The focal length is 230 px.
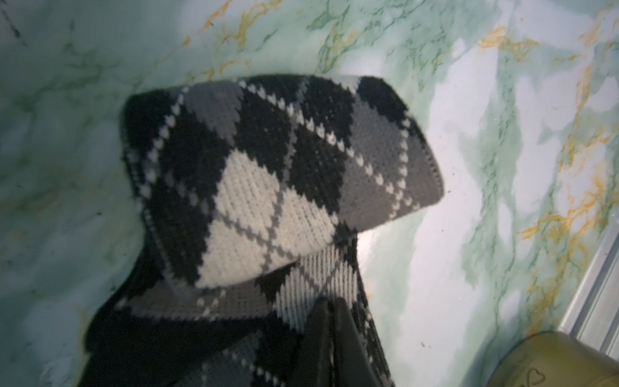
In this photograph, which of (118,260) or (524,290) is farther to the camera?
(524,290)

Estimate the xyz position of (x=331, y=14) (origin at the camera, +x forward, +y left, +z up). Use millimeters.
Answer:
(96, -10, 74)

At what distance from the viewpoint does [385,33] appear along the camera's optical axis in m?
0.100

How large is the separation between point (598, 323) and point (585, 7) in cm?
18.6

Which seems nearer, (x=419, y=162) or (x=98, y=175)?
(x=419, y=162)

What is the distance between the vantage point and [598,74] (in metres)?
0.123

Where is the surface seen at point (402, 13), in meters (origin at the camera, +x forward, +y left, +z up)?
(0.101, -0.045, 0.080)

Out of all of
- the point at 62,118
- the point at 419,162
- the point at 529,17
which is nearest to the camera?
the point at 419,162

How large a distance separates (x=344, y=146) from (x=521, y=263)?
0.440ft

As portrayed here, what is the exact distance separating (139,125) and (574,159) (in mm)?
214

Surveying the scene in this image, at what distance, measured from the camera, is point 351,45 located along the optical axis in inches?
3.86

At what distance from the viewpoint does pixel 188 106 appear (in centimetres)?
6.5

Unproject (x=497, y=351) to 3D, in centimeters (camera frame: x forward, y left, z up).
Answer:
(12.3, -10.4, -8.1)

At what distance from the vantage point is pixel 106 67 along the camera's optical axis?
0.086 metres

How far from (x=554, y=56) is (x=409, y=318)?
6.37 inches

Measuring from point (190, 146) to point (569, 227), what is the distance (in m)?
0.201

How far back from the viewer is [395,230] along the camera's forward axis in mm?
108

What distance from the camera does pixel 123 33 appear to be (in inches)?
3.37

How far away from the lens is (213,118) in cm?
6.5

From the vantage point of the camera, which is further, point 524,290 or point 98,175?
point 524,290

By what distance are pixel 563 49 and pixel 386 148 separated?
0.155 meters

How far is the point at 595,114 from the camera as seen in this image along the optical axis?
12.4cm

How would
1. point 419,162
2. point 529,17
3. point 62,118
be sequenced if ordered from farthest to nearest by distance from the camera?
point 529,17, point 62,118, point 419,162
